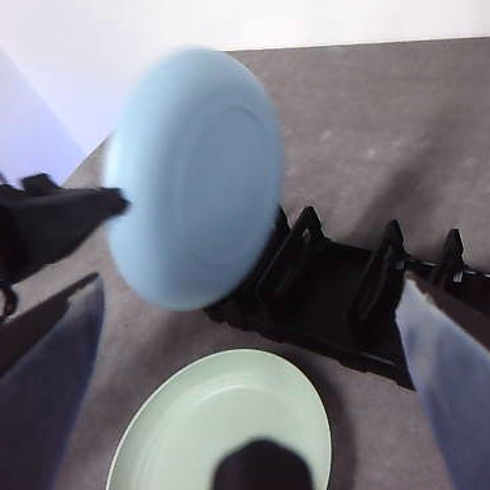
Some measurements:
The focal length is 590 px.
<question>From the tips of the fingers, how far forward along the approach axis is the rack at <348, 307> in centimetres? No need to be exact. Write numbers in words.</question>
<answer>Thirty-one centimetres.</answer>
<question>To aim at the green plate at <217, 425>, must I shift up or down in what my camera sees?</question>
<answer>Down.</answer>
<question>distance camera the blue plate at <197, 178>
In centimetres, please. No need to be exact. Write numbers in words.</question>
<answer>Forty-one centimetres.</answer>
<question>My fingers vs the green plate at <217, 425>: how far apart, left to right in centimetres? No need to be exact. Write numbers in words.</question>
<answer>Three centimetres to the left.</answer>
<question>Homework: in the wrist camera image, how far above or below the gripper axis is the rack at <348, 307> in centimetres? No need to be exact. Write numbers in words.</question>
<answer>Twenty-one centimetres down.</answer>
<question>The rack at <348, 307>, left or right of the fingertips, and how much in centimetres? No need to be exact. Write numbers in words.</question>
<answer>Eight centimetres to the right.</answer>
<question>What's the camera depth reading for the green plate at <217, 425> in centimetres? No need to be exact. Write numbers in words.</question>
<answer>Fifty-three centimetres.</answer>
